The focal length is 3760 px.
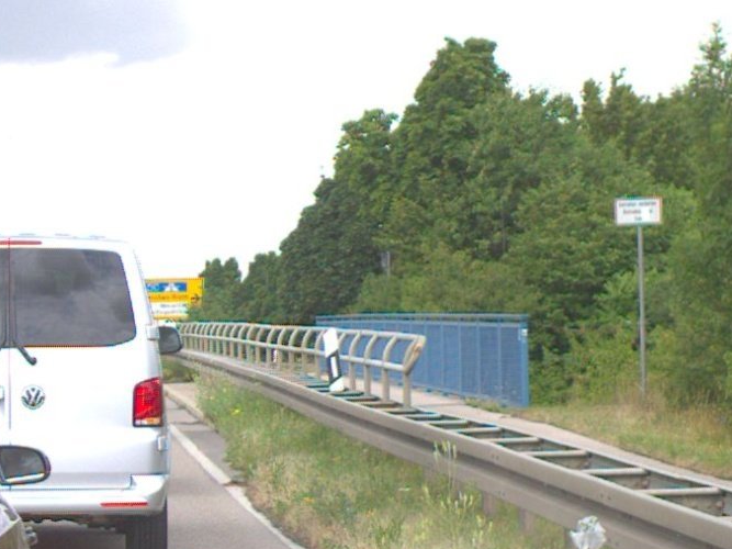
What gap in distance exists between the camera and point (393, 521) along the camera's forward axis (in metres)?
23.0

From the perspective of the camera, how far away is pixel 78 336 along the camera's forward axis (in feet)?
70.4

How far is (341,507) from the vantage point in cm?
2572

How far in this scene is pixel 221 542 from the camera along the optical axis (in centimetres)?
2457

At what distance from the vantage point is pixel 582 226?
79.9 meters
